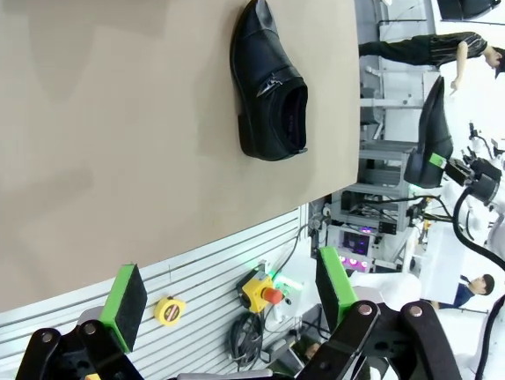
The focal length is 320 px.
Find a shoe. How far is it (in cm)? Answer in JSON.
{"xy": [271, 86], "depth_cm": 46.0}
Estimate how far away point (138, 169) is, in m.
0.396
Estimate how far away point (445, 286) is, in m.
2.159
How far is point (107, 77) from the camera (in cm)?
34.8
